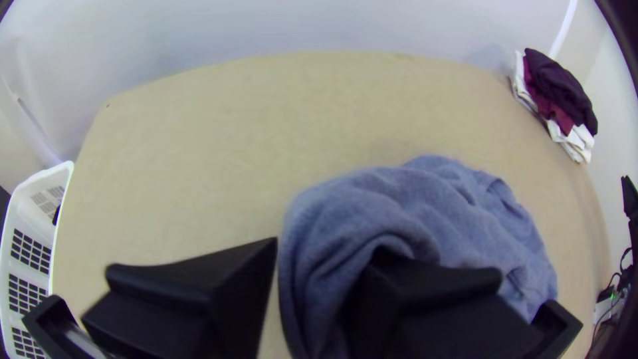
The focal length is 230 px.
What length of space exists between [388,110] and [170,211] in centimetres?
28.2

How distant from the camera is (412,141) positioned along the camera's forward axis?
0.25 metres

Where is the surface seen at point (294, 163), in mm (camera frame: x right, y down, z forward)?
(-9, -21, 230)

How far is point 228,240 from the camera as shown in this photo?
0.617 feet

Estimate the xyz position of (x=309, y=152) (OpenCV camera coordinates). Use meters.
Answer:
(0.007, -0.032, 0.236)

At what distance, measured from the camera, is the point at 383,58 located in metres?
0.35

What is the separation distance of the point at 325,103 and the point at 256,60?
0.16m

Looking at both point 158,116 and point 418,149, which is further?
point 158,116

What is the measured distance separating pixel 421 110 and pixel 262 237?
10.37 inches

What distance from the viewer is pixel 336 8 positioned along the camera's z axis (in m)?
0.34

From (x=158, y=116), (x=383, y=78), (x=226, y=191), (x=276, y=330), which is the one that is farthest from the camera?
(x=383, y=78)

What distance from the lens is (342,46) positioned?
1.371 feet

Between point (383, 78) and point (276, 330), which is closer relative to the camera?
point (276, 330)

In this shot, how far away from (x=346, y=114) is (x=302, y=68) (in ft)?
0.38

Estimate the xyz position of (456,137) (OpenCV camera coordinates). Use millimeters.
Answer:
(209, -63, 256)

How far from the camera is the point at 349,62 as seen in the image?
33.3 cm

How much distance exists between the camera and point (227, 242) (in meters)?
0.19

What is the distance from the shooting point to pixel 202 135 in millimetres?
249

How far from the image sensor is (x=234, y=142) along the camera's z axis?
243mm

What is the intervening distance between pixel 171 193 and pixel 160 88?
0.22 m

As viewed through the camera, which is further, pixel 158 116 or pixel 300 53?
pixel 300 53

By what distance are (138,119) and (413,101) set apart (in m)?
0.41

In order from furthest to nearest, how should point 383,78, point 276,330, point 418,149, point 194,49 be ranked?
point 194,49 > point 383,78 > point 418,149 > point 276,330
